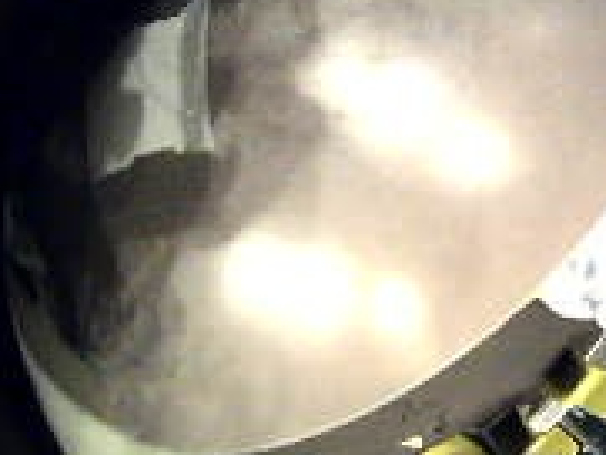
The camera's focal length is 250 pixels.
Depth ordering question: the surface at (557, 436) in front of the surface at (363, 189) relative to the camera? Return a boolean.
false

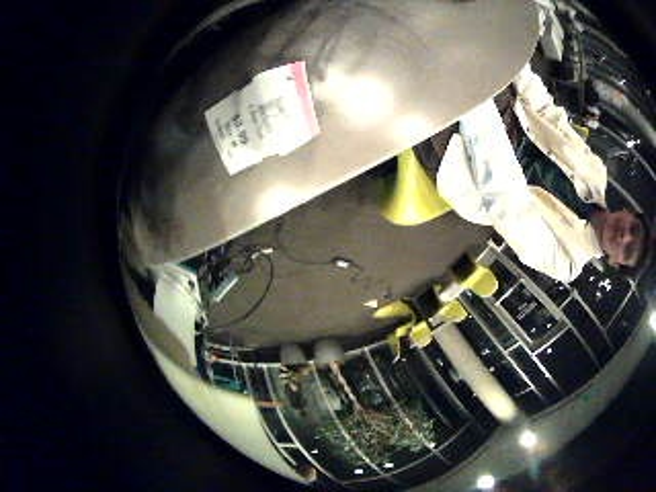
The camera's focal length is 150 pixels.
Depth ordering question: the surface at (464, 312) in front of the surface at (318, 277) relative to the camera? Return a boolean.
false

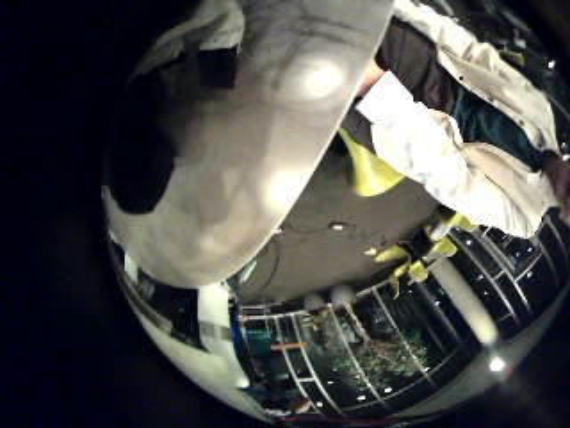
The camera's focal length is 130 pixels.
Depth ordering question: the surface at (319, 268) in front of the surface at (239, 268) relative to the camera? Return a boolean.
false

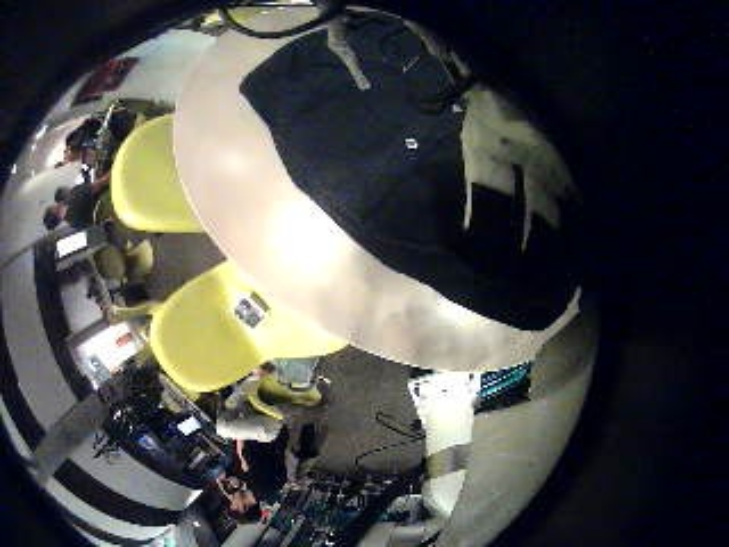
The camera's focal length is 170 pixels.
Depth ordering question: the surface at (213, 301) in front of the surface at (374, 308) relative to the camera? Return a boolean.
false

